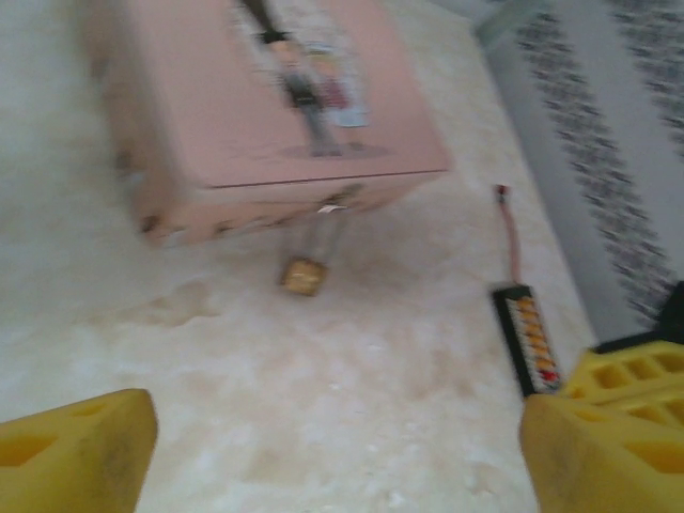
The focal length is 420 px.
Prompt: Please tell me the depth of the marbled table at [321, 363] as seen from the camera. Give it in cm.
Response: around 32.0 centimetres

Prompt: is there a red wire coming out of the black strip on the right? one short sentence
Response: Yes, a reddish wire comes out of its top end.

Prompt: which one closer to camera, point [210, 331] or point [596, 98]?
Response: point [210, 331]

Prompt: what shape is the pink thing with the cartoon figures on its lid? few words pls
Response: Rectangular box, rounded corners

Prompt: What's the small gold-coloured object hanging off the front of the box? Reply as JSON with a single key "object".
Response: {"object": "padlock"}

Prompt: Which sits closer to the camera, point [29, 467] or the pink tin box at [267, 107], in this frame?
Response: point [29, 467]

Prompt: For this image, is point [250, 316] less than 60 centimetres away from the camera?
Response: yep

